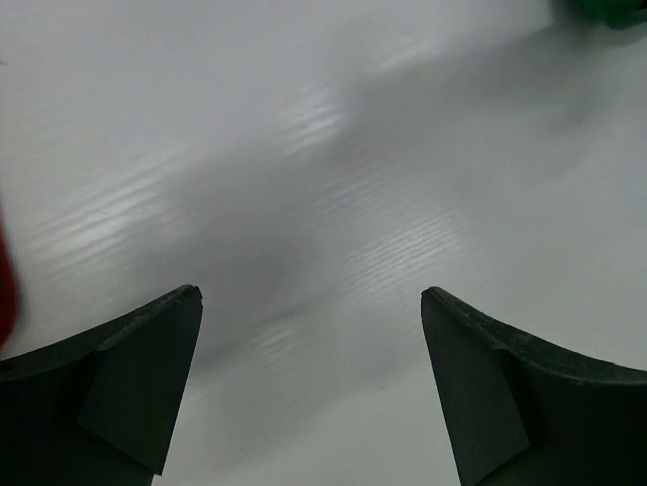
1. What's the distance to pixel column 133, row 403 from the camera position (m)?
Close to 0.10 m.
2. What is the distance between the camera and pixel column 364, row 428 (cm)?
It's 22 cm away.
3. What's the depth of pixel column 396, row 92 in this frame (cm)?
Approximately 21 cm.
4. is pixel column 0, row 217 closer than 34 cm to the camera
Yes.
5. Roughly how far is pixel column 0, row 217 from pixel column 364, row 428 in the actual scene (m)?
About 0.20 m apart.
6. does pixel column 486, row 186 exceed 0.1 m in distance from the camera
Yes.
